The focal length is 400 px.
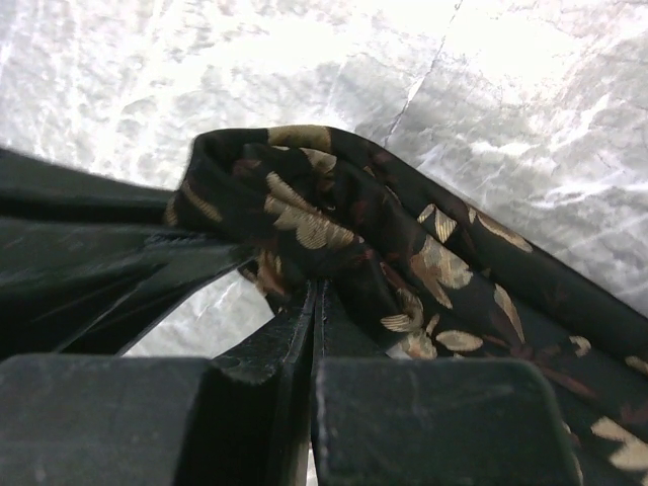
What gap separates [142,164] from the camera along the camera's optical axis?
245 millimetres

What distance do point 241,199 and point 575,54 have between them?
0.109 metres

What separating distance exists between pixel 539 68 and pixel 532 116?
1.5 cm

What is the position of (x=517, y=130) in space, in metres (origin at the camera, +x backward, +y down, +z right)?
(-0.130, -0.036, 0.061)

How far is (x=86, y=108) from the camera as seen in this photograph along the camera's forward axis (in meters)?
0.266

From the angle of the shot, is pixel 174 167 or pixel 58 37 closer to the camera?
pixel 174 167

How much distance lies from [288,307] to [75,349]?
0.222 feet

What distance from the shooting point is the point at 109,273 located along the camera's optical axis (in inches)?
4.37

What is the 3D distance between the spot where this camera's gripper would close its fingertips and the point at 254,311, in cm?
8.3

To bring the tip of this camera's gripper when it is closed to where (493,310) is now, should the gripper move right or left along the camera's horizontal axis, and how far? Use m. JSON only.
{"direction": "right", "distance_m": 0.056}

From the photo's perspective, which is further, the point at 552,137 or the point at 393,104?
the point at 393,104

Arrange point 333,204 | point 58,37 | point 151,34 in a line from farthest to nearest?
point 58,37, point 151,34, point 333,204

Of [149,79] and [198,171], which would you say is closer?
[198,171]

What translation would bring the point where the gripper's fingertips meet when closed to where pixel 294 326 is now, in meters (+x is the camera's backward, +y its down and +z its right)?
(0.051, 0.003, -0.004)

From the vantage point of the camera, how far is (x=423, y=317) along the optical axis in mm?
131

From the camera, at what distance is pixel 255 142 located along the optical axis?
0.131 m

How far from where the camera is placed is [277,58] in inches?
6.84

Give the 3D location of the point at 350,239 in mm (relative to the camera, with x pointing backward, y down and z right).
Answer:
(-132, 0, 6)

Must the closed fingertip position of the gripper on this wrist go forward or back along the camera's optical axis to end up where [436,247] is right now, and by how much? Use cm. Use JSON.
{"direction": "back", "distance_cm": 1.9}

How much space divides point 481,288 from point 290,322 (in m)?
0.063

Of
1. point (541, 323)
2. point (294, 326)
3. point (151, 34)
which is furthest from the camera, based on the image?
point (151, 34)

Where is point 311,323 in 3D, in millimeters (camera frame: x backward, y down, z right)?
(-102, 21, -5)

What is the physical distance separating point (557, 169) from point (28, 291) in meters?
0.156

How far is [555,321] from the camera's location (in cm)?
12.3

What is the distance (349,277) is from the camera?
0.132m

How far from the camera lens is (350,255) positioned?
0.431ft

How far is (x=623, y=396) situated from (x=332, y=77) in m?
0.148
